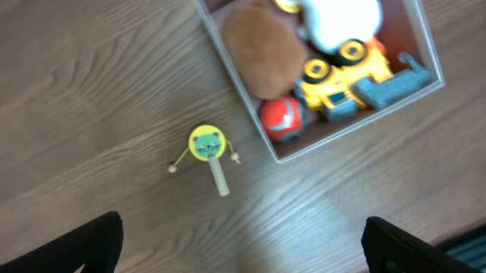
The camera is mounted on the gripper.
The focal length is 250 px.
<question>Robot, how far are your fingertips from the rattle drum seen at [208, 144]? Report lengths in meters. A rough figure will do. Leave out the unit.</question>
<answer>0.25</answer>
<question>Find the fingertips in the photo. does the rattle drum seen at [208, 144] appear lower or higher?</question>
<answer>higher</answer>
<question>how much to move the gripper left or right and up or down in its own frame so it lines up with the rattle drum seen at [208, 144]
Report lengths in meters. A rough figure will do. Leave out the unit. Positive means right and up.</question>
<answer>[-0.05, -0.09]</answer>
